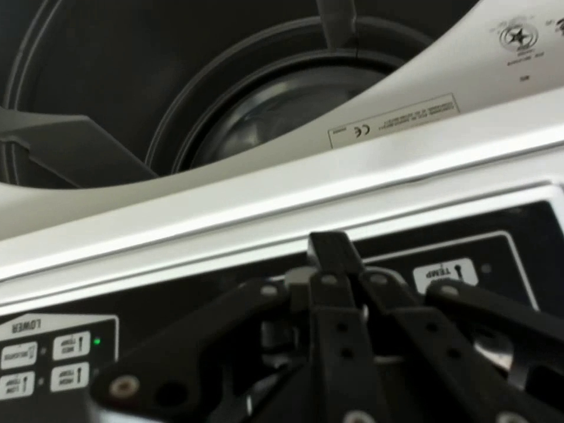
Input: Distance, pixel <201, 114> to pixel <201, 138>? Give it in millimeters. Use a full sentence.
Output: A string stretched from pixel <201, 114> to pixel <201, 138> would measure 55 mm.
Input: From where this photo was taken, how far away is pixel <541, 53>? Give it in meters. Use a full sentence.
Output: The z-distance from the camera to pixel <541, 53> is 0.233 m.
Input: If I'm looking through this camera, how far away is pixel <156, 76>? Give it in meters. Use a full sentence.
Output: The camera sees pixel <156, 76> at a depth of 0.864 m.
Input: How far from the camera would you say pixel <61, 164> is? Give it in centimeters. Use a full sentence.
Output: The z-distance from the camera to pixel <61, 164> is 61.9 cm.
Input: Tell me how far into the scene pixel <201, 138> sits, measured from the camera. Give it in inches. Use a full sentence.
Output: Pixel <201, 138> sits 40.0 in from the camera.
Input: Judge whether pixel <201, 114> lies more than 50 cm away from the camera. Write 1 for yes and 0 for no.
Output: 1
